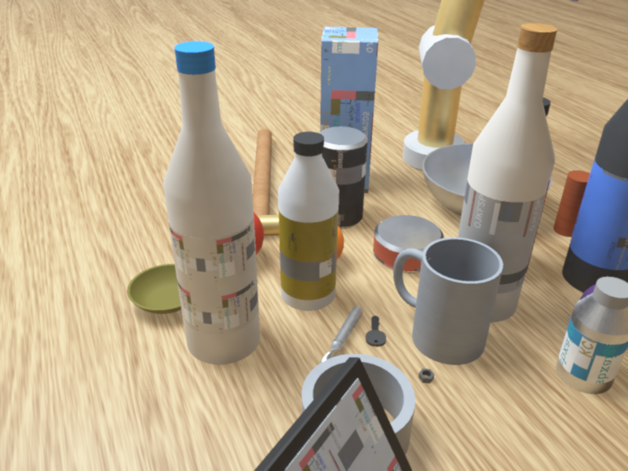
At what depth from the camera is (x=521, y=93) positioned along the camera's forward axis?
0.532m

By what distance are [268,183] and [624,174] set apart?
46.0 centimetres

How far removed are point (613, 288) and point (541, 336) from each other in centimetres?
12.3

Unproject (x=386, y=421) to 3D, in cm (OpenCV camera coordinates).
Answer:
(4.4, 11.2, 36.0)

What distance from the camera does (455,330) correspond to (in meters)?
0.570

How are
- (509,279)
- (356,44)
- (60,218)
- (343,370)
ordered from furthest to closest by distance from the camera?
(60,218) > (356,44) > (509,279) > (343,370)

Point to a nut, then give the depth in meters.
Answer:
(426, 373), 0.581 meters

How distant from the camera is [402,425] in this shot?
1.553 feet

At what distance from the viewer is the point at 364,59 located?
0.775 m

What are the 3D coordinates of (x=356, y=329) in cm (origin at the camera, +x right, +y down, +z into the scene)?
(4.5, 10.0, 63.7)

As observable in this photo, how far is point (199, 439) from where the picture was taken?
518mm

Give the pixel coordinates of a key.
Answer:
(375, 334)

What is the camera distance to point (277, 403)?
552 millimetres

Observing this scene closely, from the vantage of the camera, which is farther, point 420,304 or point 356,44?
point 356,44

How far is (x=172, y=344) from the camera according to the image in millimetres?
616

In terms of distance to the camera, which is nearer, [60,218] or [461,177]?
[60,218]

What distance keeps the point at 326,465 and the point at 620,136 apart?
46.6 centimetres

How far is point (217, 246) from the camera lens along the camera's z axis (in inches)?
20.32

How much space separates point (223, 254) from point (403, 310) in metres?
0.237
